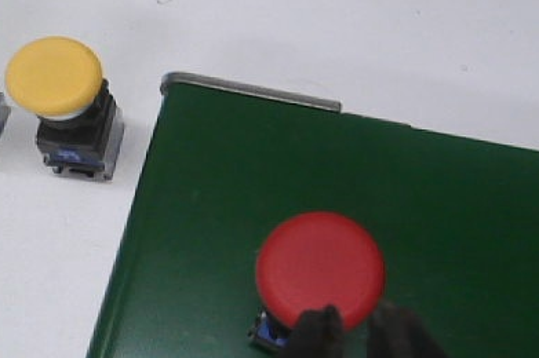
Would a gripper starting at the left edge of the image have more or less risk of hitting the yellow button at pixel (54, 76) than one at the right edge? more
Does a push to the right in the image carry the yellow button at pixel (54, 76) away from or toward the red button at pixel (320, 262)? toward
